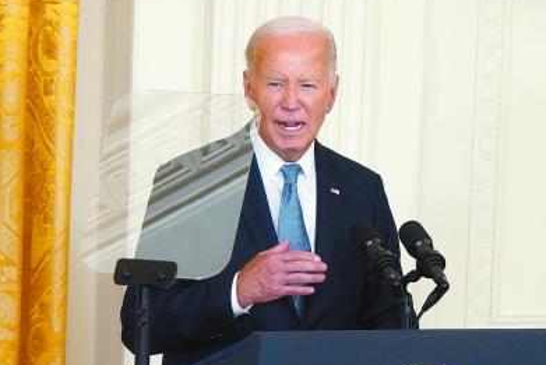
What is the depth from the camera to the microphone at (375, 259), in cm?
423.9
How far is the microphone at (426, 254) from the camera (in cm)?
423.6
